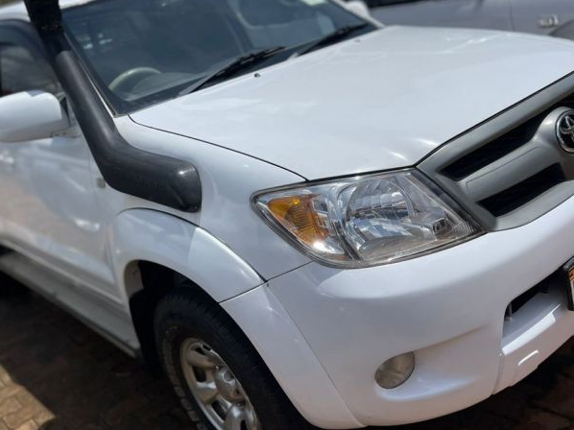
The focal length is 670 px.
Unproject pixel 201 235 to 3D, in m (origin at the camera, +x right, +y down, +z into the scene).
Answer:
(-0.26, 0.06, 2.05)

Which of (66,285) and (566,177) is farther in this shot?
(66,285)

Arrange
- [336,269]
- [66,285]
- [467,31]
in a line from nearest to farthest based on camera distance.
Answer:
[336,269]
[467,31]
[66,285]

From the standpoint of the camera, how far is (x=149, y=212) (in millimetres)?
2277

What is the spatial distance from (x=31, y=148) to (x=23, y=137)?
0.54 meters

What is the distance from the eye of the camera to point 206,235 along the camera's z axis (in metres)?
2.04

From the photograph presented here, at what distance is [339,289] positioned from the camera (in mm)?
1798

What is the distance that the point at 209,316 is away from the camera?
6.99 ft

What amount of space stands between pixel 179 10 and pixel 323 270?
1784mm

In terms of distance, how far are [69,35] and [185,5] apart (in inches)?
24.4

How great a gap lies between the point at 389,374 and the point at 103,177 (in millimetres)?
1247

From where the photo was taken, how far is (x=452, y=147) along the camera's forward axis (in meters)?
1.89

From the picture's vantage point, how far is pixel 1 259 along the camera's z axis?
440 cm

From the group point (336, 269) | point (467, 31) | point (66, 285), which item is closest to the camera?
point (336, 269)

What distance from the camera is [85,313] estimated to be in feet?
10.6

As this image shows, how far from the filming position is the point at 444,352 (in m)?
1.86

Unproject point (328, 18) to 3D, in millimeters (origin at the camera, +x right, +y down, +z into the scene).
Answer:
(213, -1002, 3397)

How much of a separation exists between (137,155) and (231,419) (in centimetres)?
99

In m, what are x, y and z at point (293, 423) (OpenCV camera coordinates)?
(0.02, 0.64, 2.10)

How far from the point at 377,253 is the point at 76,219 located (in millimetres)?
1566

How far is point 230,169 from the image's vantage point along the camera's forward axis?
1.98 m

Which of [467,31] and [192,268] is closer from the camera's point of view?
[192,268]
